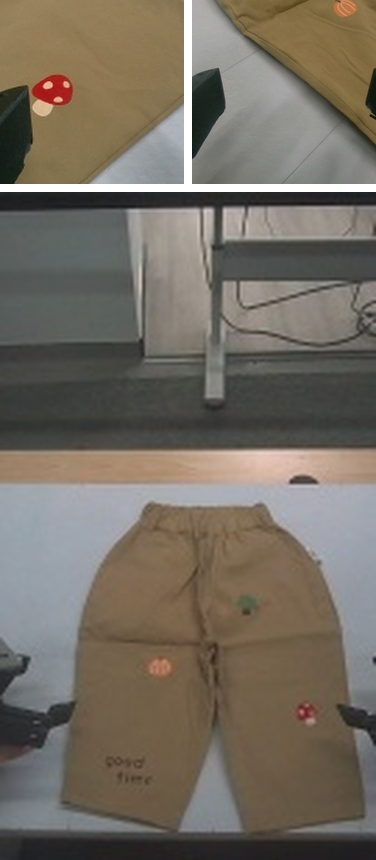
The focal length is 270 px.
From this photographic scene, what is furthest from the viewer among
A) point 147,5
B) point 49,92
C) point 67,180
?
point 147,5

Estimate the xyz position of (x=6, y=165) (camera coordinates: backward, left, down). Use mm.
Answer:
(-80, 24, 21)

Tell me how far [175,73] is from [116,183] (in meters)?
0.071

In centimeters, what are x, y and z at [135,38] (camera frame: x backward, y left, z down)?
(-17.1, -2.8, -3.4)

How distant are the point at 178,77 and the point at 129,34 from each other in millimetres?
42

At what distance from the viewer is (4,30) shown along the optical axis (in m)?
0.184

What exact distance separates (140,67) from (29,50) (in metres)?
0.071

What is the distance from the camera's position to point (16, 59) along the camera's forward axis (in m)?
0.172

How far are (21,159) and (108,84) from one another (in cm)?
7.8

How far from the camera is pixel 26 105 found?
9.6 cm

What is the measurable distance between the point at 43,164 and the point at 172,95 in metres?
0.078

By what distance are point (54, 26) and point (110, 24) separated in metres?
0.038

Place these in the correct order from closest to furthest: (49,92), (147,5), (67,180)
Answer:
(67,180) → (49,92) → (147,5)

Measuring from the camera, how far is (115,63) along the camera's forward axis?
164mm

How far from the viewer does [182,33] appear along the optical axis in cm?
16.9

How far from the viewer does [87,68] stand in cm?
16.5

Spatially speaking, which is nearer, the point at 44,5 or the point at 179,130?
the point at 179,130

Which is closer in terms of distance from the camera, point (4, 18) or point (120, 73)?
point (120, 73)

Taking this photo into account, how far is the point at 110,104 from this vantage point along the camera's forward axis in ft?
0.496

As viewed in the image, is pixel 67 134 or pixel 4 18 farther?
pixel 4 18

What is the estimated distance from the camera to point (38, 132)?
0.149 m

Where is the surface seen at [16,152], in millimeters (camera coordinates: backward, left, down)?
(-87, 23, 19)

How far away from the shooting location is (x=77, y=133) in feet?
0.478
